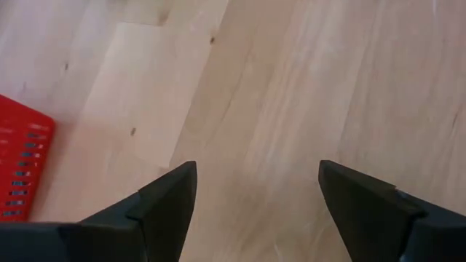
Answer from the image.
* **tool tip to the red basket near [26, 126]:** 17.5 cm.
